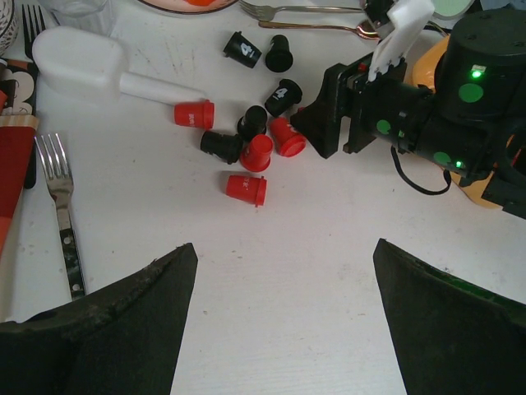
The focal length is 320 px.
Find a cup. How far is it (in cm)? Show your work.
Location: (90, 16)
Endpoints: (53, 18), (113, 18)
Size in pixels = 113 - 53 = 60 px
Physical size ≈ 6.4 cm
Depth = focal length × physical size / size in pixels = 320 × 6.4 / 60 = 34.1 cm
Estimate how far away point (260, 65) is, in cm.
43.8
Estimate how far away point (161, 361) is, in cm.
10.9
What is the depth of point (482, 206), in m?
0.464
